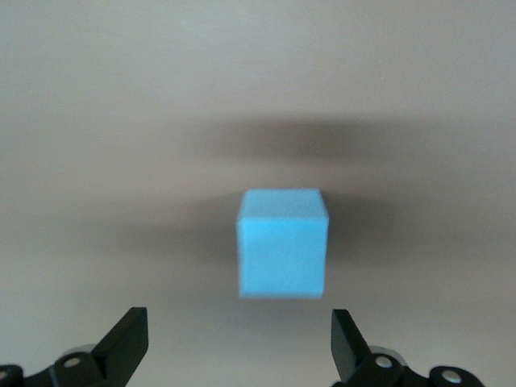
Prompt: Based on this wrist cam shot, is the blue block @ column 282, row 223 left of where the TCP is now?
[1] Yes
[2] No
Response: 2

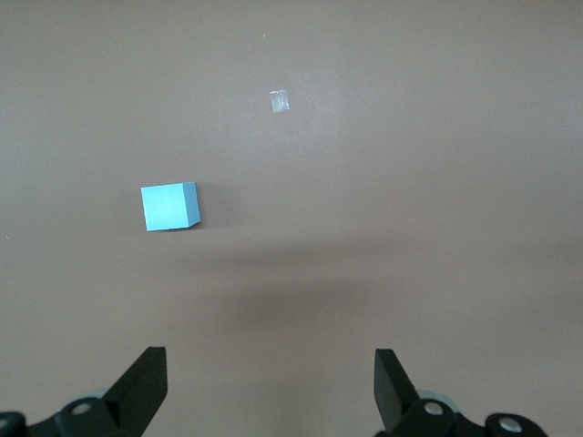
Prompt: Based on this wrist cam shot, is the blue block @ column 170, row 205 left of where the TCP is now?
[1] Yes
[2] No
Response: 1

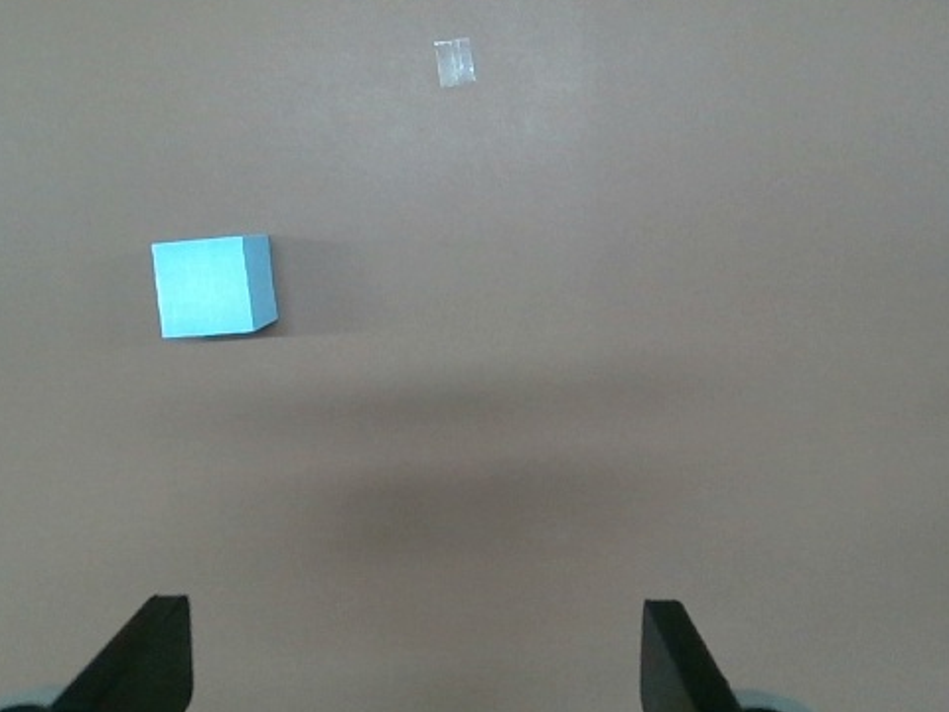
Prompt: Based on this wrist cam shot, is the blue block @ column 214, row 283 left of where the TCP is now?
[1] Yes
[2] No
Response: 1

